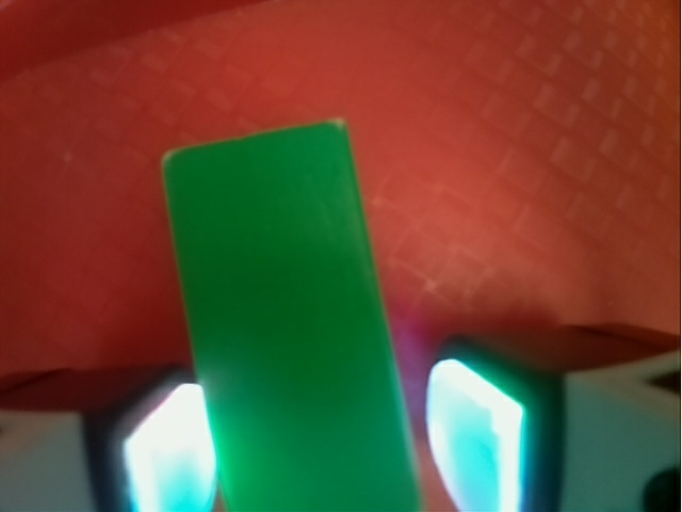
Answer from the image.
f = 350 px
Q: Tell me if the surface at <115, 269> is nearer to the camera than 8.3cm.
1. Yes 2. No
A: 1
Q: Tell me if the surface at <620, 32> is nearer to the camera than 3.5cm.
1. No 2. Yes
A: 1
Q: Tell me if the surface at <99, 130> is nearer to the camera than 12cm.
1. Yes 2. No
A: 1
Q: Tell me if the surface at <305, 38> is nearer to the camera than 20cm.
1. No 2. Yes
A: 2
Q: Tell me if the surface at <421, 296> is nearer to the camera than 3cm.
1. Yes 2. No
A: 2
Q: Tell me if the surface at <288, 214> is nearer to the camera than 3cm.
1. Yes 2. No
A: 2
